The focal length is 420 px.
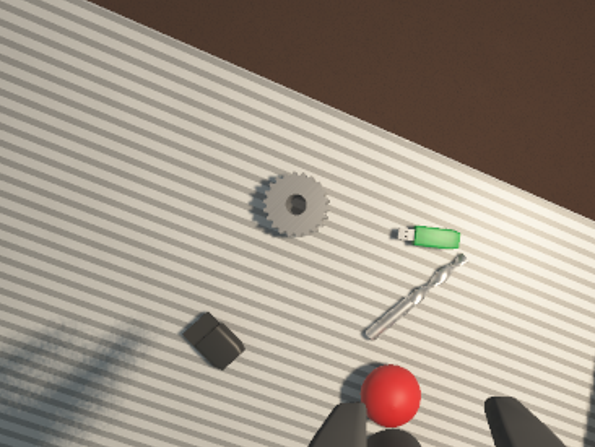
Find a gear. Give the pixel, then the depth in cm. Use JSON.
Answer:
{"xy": [282, 205], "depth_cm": 29.1}

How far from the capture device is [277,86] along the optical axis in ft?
1.037

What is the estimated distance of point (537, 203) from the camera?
0.290 m

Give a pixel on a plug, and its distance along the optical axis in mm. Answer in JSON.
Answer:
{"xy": [431, 236], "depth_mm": 287}

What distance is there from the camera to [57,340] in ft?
1.085

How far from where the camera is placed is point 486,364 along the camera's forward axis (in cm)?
29.1

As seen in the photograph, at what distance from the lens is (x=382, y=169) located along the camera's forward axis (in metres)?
0.305

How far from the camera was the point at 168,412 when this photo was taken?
0.320 meters

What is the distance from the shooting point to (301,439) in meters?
0.307

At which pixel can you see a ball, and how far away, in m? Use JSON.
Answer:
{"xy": [390, 395], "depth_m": 0.260}

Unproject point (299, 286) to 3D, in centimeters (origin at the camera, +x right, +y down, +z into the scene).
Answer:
(0.4, 4.7, 31.0)

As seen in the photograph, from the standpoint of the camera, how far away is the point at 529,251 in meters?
0.289
